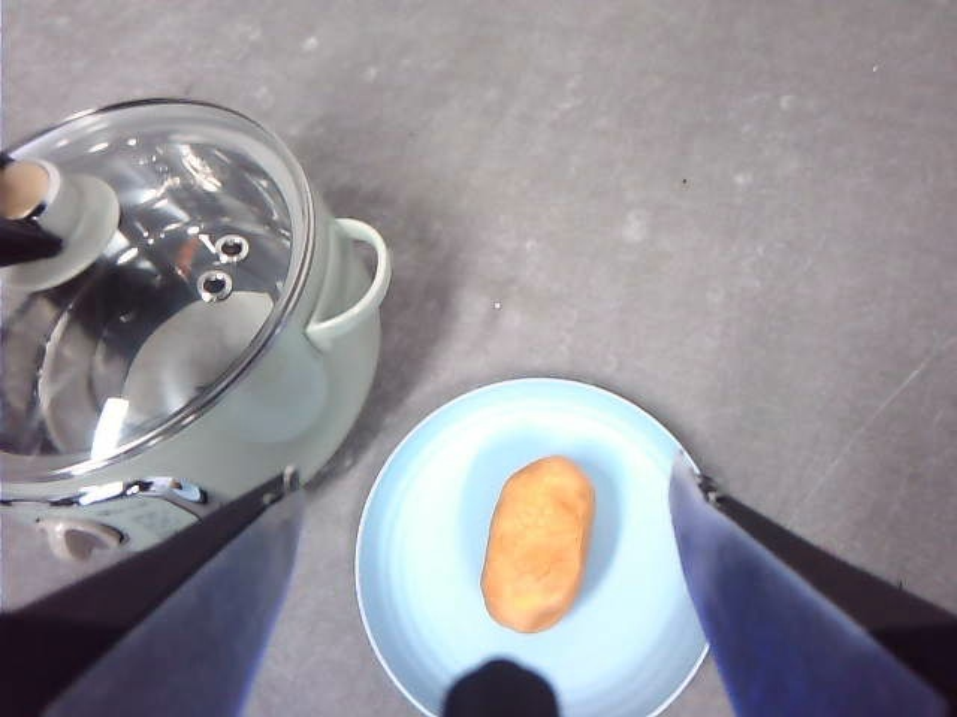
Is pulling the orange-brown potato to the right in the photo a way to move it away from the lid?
Yes

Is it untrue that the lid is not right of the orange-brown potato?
No

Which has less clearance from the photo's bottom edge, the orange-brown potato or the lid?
The orange-brown potato

